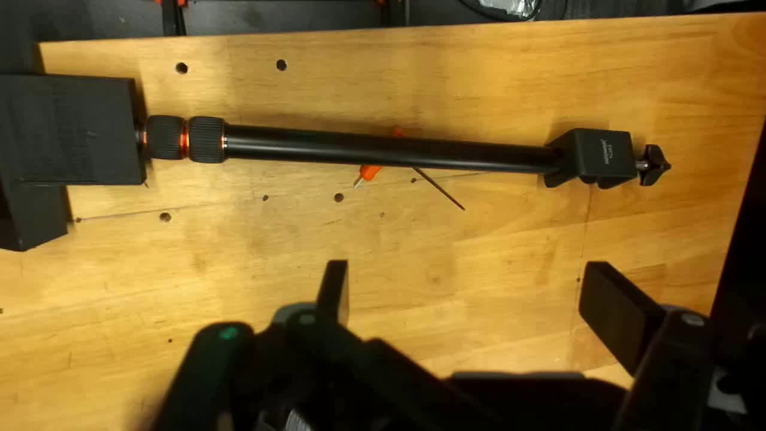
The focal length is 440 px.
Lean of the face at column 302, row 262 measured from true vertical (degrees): 90
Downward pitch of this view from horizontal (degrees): 65
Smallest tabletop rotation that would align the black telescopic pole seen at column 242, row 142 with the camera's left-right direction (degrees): 7
